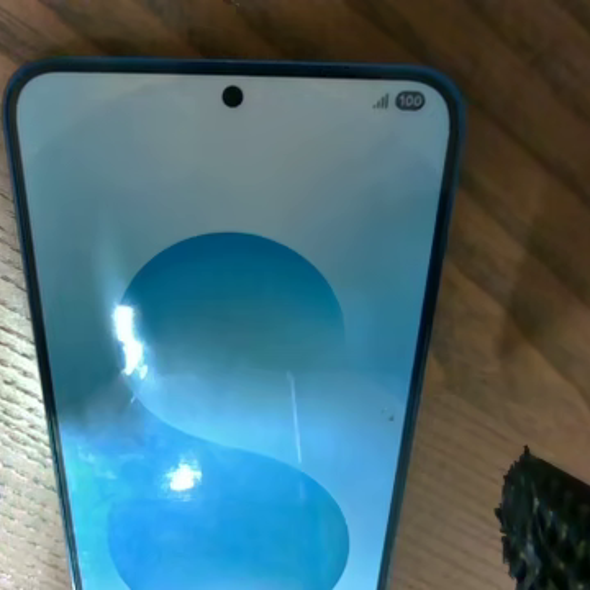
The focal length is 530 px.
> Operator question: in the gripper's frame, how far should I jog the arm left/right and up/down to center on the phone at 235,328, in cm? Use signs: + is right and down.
-0.2, -2.2
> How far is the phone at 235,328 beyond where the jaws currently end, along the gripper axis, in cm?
1.7
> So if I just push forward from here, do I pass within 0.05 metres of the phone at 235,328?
Yep
